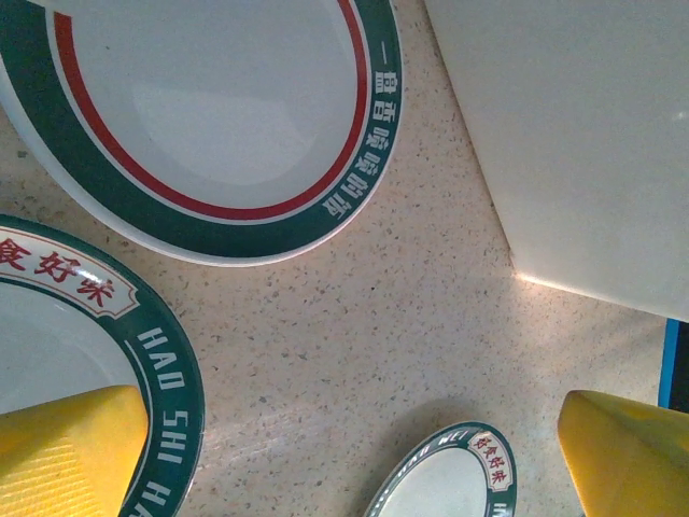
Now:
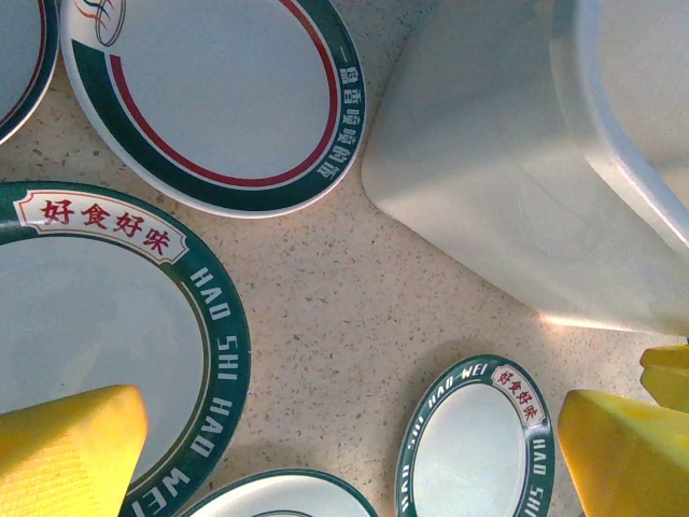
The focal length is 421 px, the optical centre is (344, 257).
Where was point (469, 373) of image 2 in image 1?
[447, 439]
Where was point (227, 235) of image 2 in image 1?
[196, 275]
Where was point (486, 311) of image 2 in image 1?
[477, 368]
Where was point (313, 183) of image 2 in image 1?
[315, 222]
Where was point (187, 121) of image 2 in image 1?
[162, 121]
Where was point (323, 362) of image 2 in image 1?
[289, 426]
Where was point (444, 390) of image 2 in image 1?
[417, 458]
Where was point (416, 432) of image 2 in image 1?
[380, 504]
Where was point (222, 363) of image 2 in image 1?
[165, 441]
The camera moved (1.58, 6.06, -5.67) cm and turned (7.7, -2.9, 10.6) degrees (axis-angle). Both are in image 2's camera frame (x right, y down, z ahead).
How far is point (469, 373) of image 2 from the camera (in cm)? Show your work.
In image 1: (447, 439)
Lens distortion: small
Without the rotation = (447, 439) rotated by (-7.7, 2.9, -10.6) degrees = (518, 487)
Parallax in y = 487 - 373 = 114 px
Pixels from centre = 487 - 257 = 230 px
Depth = (focal length · move down - pixels from centre · move ahead) / parallax = (421 · 6.06 - 230 · (-5.67)) / 114 = (2551.26 - (-1304.1)) / 114 = 3855.36 / 114 = 33.8 cm
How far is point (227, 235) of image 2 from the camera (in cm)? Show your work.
In image 1: (196, 275)
Lens distortion: small
Without the rotation = (196, 275) rotated by (-7.7, 2.9, -10.6) degrees = (228, 357)
Parallax in y = 357 - 235 = 122 px
Pixels from centre = 357 - 257 = 100 px
Depth = (focal length · move down - pixels from centre · move ahead) / parallax = (421 · 6.06 - 100 · (-5.67)) / 122 = (2551.26 - (-567)) / 122 = 3118.26 / 122 = 25.6 cm
